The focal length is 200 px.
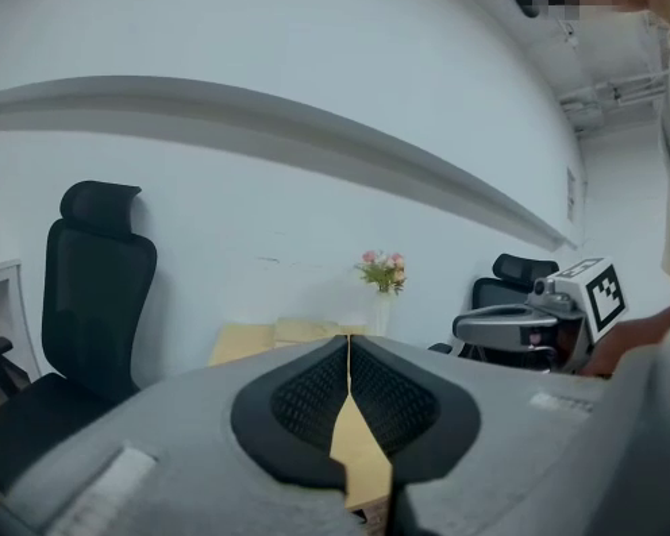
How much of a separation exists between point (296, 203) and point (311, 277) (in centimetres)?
28.5

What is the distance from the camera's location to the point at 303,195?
71.1cm

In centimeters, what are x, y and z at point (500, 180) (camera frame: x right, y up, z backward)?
(86.1, 43.5, -79.9)

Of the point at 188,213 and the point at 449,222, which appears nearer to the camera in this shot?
the point at 188,213

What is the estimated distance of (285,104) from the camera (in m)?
0.505

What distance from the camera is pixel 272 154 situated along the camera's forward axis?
2.120 ft

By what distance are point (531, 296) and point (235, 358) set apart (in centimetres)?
67.4

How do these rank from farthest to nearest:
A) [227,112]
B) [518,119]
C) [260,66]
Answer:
1. [518,119]
2. [227,112]
3. [260,66]

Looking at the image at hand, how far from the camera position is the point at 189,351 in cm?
70.8

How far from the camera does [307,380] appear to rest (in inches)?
3.01

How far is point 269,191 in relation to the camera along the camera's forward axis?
675 mm

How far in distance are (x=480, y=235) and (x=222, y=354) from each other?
1363 mm

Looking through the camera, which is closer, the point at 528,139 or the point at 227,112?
the point at 227,112

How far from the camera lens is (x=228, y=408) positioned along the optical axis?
5.4 centimetres

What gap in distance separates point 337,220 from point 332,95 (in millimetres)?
446

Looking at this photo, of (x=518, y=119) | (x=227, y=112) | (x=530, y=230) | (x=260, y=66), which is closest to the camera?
(x=260, y=66)

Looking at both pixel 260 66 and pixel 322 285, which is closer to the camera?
pixel 260 66

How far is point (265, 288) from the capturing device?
0.746 metres

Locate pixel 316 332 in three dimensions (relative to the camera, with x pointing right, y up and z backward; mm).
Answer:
(-64, -224, -700)

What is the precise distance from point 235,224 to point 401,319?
0.835m

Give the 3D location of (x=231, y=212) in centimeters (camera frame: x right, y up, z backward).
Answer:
(-36.1, 18.3, -65.6)

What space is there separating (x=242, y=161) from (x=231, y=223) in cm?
22.1

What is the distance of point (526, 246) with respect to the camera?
126.3 centimetres
